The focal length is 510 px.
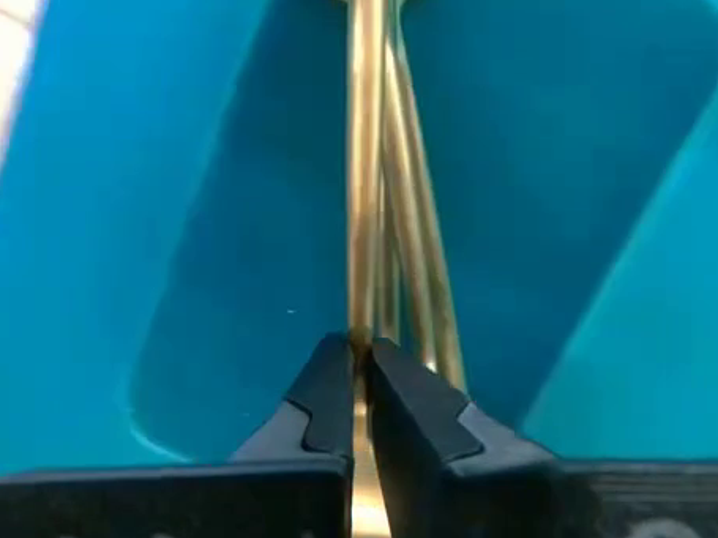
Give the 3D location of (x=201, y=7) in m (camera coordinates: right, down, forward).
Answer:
(-0.041, -0.068, 0.128)

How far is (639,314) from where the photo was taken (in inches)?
5.57

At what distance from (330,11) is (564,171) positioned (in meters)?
0.07

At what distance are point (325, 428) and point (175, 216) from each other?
93mm

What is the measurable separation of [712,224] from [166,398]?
0.16 m

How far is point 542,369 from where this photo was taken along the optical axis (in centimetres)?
14.5

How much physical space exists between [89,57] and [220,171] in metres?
0.05

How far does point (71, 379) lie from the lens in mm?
148

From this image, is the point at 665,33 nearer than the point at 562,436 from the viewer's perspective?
Yes

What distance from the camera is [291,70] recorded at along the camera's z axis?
5.12 inches

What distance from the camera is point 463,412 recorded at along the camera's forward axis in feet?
0.24

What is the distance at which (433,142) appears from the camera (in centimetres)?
13.3

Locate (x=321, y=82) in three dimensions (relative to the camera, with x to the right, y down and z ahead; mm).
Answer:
(-10, -48, 130)

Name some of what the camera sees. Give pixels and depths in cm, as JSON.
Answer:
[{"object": "gold spoon", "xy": [363, 174], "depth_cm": 11.2}]

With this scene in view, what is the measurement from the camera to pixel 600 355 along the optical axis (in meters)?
0.14

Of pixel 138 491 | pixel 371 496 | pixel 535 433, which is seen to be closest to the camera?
pixel 138 491

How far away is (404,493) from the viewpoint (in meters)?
0.07

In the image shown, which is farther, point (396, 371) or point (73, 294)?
point (73, 294)
